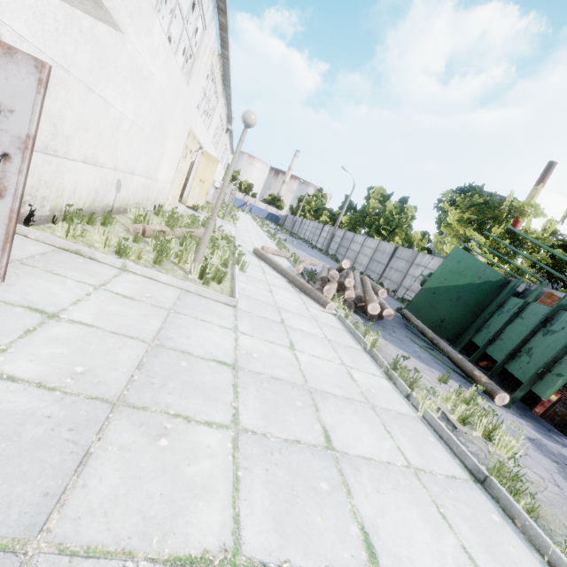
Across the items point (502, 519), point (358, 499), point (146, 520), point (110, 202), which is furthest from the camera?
point (110, 202)

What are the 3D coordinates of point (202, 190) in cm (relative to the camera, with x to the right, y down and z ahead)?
(-591, -682, 2067)

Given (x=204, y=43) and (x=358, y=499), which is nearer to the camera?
(x=358, y=499)

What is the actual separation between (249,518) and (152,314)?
2.77 metres

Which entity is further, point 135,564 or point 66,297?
point 66,297

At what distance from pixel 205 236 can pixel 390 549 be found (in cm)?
530

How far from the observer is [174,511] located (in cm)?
172

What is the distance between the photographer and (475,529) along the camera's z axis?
261 centimetres

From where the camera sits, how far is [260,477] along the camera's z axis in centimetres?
220

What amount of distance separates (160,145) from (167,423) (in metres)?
10.5

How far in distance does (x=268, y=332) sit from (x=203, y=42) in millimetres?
11633

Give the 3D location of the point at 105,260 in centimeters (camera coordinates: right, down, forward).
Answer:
(-297, -39, 475)

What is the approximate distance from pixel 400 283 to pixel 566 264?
31.7 feet

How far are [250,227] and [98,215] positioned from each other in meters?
19.9

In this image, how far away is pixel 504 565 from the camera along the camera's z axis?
2363mm

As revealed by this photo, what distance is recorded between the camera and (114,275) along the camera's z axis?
178 inches

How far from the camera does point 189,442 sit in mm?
2219

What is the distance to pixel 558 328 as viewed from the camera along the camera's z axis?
686 cm

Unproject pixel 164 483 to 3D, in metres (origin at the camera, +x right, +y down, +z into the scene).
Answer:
(-0.78, 1.31, 1.86)

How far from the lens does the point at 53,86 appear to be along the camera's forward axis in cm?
431

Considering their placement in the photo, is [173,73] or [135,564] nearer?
[135,564]

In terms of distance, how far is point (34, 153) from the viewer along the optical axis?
4.43m

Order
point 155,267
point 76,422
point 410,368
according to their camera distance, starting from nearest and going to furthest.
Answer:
1. point 76,422
2. point 155,267
3. point 410,368
